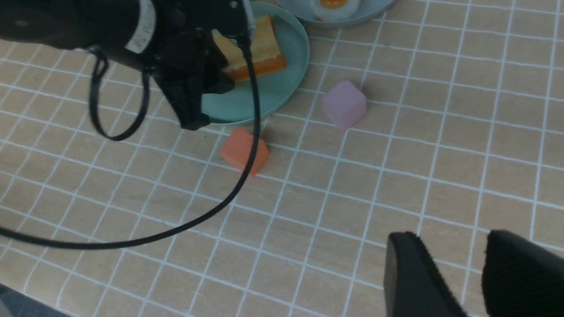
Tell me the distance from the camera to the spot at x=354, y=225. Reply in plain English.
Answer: The distance between the lens and the spot at x=354, y=225 is 399 millimetres.
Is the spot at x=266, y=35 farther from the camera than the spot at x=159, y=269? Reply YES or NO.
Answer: YES
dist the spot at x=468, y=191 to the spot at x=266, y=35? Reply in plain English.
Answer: distance from the spot at x=468, y=191 to the spot at x=266, y=35 is roughly 297 millimetres
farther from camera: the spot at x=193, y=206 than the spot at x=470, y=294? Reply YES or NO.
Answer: YES
